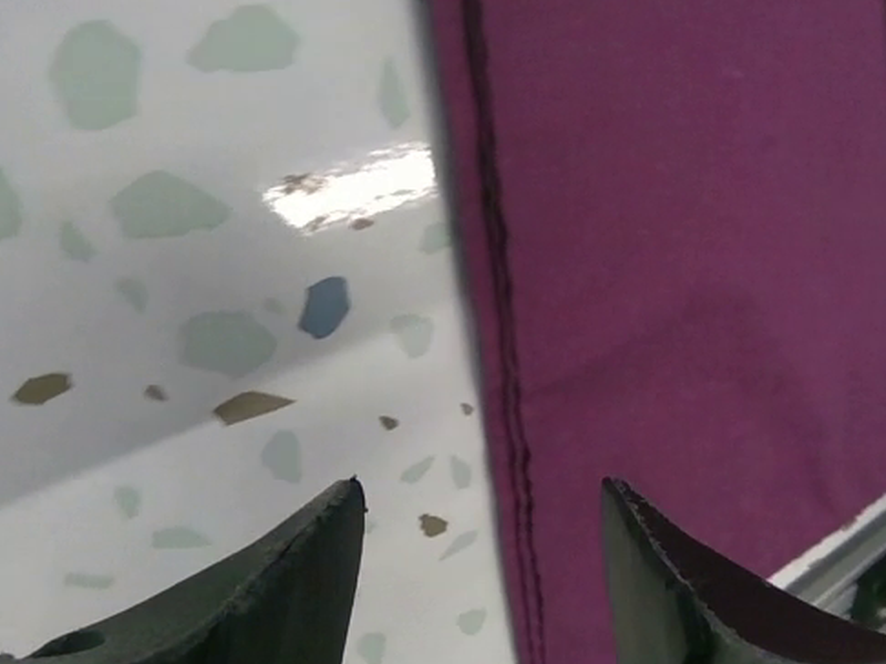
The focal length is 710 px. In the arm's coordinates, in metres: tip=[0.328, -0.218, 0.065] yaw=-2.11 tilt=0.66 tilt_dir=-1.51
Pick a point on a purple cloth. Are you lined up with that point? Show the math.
Purple cloth: pixel (719, 325)
Where the gripper would land if lowered vertically: (378, 378)
Error right in the image ≈ 0.128 m
Error up in the image ≈ -0.015 m, ignoring height (the point only appears above the landing spot because of the viewpoint)
Image right, in the arm's axes = (cos(yaw), sin(yaw)) = (cos(-2.11), sin(-2.11)) = (-0.513, -0.858)
Image up, in the arm's axes = (-sin(yaw), cos(yaw)) = (0.858, -0.513)
Move = error right * image right + error up * image up = 0.128 * (-0.513, -0.858) + (-0.015) * (0.858, -0.513) = (-0.079, -0.102) m
New position = tip + move = (0.328, -0.218) + (-0.079, -0.102) = (0.249, -0.320) m
Length of the move = sqrt((-0.079)^2 + (-0.102)^2) = 0.129 m
Lined up (within 0.02 m)? 0.129 >= 0.02, so no
